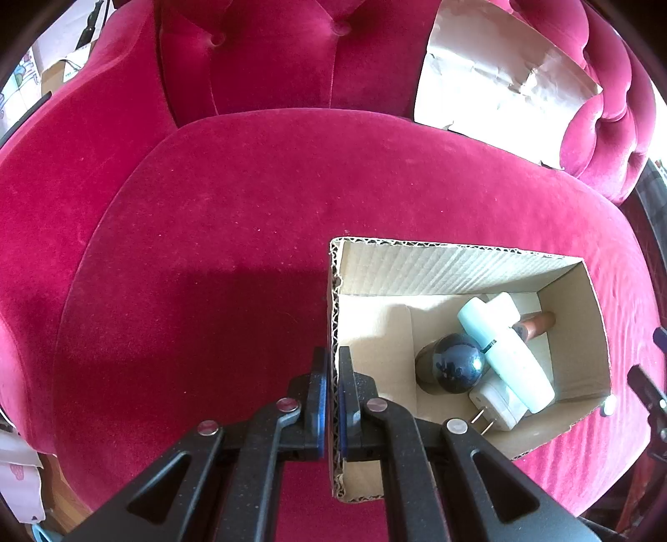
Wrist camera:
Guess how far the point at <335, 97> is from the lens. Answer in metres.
0.301 m from the camera.
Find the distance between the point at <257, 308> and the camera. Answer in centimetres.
The camera is 17.5 cm from the point at <257, 308>.
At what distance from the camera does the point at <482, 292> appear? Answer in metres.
About 0.182 m.
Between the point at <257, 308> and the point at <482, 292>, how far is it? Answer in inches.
roughly 6.8 in
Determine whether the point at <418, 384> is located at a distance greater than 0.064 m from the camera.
Yes
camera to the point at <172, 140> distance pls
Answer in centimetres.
27.2 cm or so.
